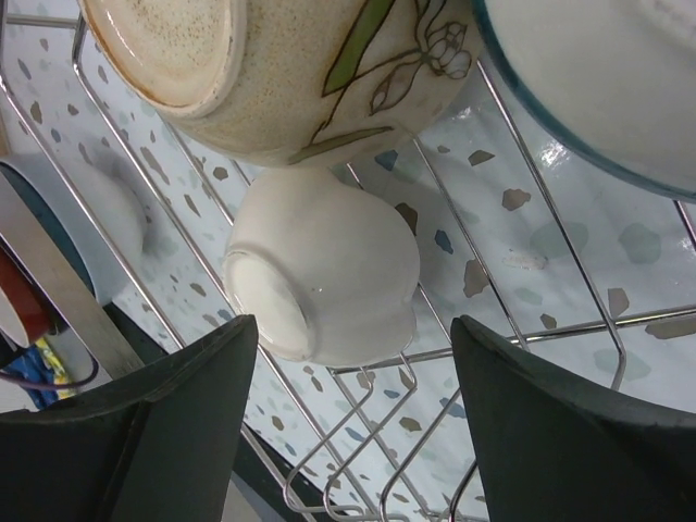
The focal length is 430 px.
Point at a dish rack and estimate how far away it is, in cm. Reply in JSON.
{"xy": [83, 314], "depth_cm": 18.0}
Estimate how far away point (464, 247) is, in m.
0.184
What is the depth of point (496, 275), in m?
0.182
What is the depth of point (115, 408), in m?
0.065
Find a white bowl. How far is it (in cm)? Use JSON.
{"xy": [322, 261], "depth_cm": 14.5}
